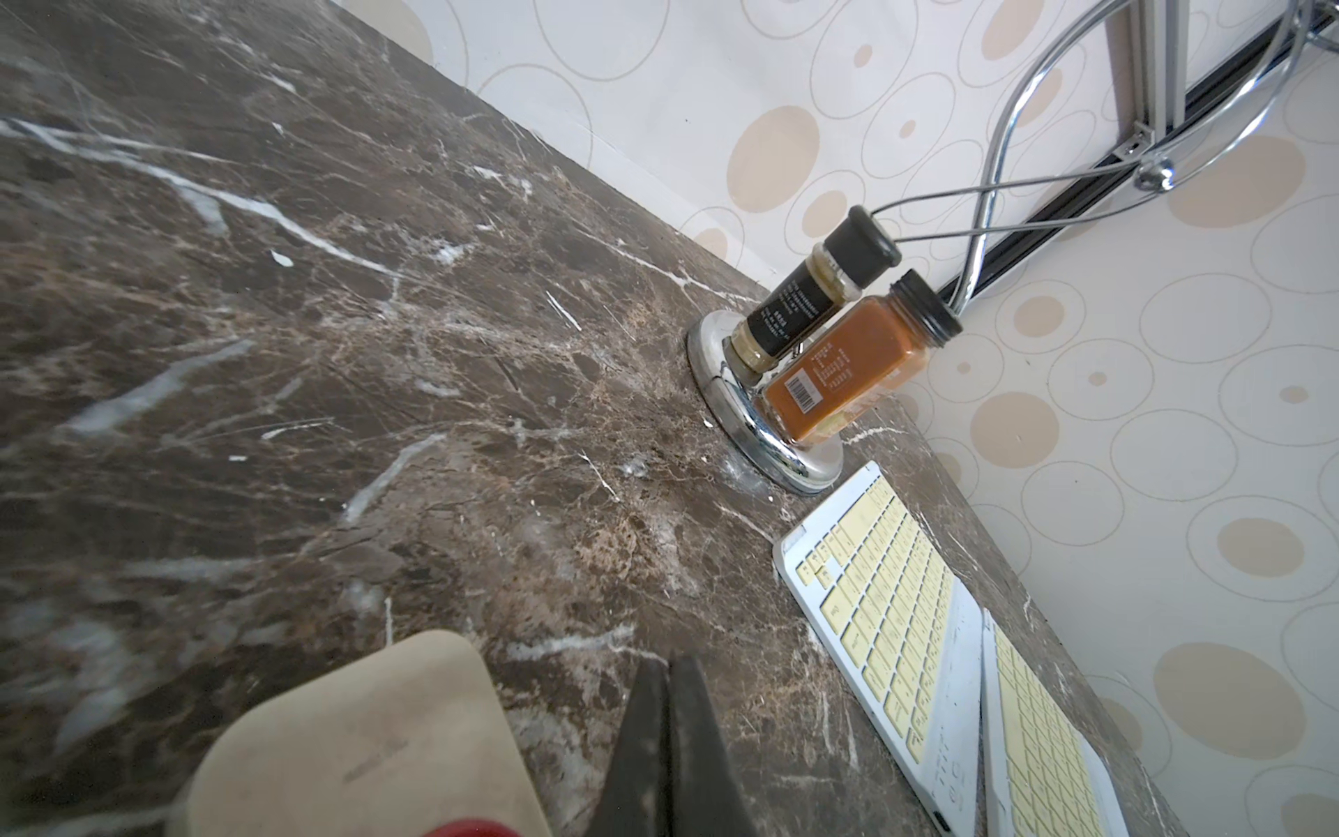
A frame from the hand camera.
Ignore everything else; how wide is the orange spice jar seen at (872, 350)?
4.6 centimeters
